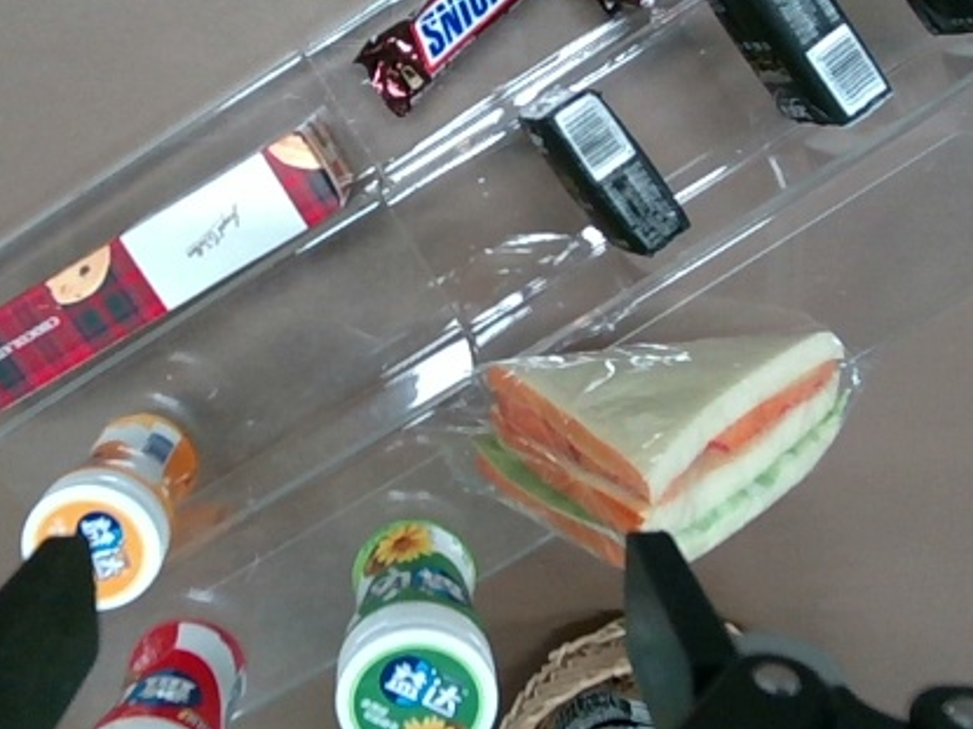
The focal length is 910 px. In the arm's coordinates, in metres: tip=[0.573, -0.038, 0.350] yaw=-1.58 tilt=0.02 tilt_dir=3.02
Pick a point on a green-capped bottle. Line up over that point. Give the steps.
Green-capped bottle: pixel (416, 678)
Going straight down, the gripper lands at: (412, 230)
Gap right in the image ~ 0.003 m
Gap up in the image ~ -0.118 m
Image right, in the arm's axes = (cos(yaw), sin(yaw)) = (cos(-1.58), sin(-1.58)) = (-0.009, -1.000)
Image up, in the arm's axes = (-sin(yaw), cos(yaw)) = (1.000, -0.009)
Move = gap right * image right + gap up * image up = 0.003 * (-0.009, -1.000) + (-0.118) * (1.000, -0.009) = (-0.118, -0.002) m
Goal = tip + move = (0.573, -0.038) + (-0.118, -0.002) = (0.455, -0.040) m
Length of the move = sqrt((-0.118)**2 + (-0.002)**2) = 0.118 m
Lined up to begin with (within 0.02 m)? 0.118 >= 0.02, so no
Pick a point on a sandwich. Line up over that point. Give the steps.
Sandwich: pixel (671, 427)
Going straight down, the gripper lands at: (412, 230)
Gap right in the image ~ 0.085 m
Gap up in the image ~ -0.029 m
Image right, in the arm's axes = (cos(yaw), sin(yaw)) = (cos(-1.58), sin(-1.58)) = (-0.009, -1.000)
Image up, in the arm's axes = (-sin(yaw), cos(yaw)) = (1.000, -0.009)
Move = gap right * image right + gap up * image up = 0.085 * (-0.009, -1.000) + (-0.029) * (1.000, -0.009) = (-0.030, -0.085) m
Goal = tip + move = (0.573, -0.038) + (-0.030, -0.085) = (0.543, -0.123) m
Length of the move = sqrt((-0.030)**2 + (-0.085)**2) = 0.090 m
Lined up to begin with (within 0.02 m)? 0.090 >= 0.02, so no
